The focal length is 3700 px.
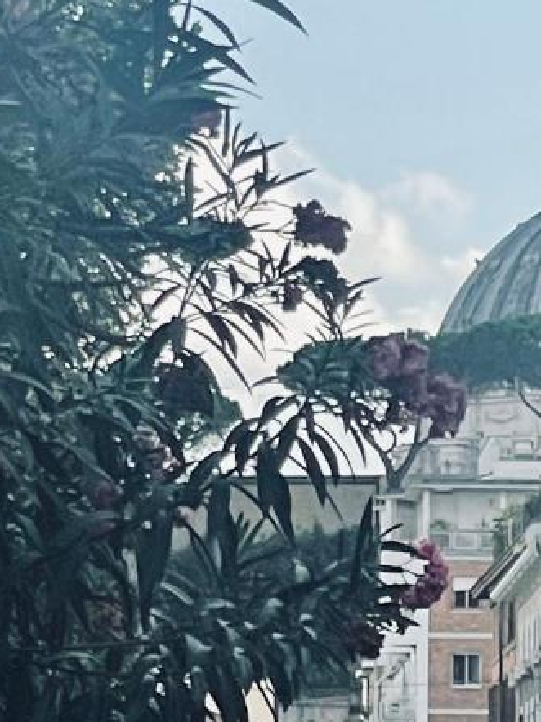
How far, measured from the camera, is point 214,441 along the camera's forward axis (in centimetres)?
2894

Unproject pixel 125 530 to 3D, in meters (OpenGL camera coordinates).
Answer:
(-0.44, -0.51, -11.08)

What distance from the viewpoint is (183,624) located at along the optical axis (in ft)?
38.4

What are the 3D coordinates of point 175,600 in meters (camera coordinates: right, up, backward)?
(-0.31, -0.78, -12.05)

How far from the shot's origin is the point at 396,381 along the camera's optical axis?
12081 mm

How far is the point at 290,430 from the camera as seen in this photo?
11593 mm

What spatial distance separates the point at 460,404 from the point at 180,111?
1372mm

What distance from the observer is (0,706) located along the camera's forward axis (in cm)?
1175

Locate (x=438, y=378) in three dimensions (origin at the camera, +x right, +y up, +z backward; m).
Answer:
(0.56, -0.06, -12.20)

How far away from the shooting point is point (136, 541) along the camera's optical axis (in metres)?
11.2

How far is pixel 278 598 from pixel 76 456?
94 cm

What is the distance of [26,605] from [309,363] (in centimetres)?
146

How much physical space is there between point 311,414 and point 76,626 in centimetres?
134

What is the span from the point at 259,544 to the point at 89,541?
7.29ft

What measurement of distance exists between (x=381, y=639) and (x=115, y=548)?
1187mm

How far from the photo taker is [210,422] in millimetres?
13183

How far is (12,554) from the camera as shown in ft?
35.6

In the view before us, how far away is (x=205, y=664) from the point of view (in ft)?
38.0
